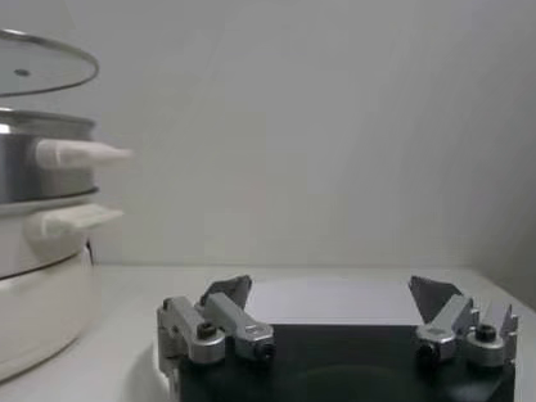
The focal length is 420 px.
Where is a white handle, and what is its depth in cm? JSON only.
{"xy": [59, 153], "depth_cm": 35.0}
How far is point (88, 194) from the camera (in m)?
0.412
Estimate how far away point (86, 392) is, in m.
0.339
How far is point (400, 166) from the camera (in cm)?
71.0
